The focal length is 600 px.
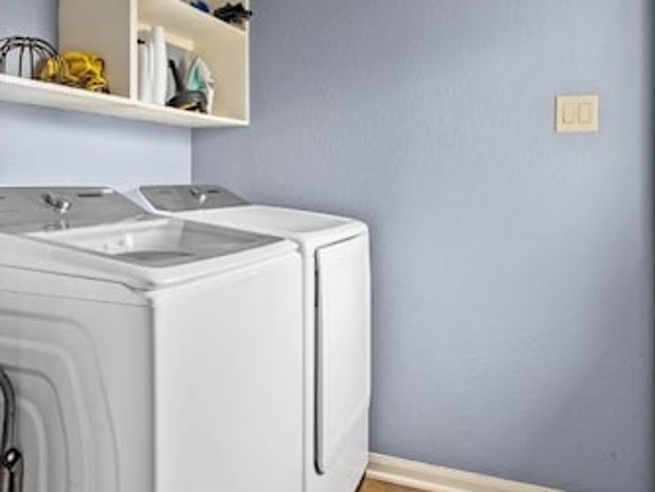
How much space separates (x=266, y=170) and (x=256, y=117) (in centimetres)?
23

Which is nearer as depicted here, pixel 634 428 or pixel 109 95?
pixel 109 95

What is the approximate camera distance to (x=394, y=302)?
2.33 m

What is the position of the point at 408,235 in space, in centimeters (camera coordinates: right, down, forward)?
(29, -5, 230)

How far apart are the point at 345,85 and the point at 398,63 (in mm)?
219

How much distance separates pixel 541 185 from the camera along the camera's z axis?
83.4 inches

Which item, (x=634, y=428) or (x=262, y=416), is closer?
(x=262, y=416)

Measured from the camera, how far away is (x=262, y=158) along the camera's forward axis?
96.7 inches

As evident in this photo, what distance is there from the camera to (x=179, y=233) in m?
1.61

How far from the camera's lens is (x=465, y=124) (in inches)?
85.7

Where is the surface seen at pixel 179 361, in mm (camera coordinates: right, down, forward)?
(-270, 205, 1078)

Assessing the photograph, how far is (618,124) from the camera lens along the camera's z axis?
6.62 ft

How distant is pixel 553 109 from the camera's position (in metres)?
2.08

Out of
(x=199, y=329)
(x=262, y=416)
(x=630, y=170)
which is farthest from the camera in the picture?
(x=630, y=170)

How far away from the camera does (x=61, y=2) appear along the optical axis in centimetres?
173

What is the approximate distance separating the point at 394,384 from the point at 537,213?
2.71ft

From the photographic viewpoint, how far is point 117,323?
3.42 feet

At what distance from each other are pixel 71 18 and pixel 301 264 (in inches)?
40.9

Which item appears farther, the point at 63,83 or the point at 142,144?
the point at 142,144

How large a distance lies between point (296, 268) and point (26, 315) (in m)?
0.68

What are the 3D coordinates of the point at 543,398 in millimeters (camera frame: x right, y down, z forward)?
(732, 515, 2201)

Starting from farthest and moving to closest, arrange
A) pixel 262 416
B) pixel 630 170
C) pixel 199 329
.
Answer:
pixel 630 170
pixel 262 416
pixel 199 329

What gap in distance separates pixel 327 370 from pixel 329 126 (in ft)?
3.31
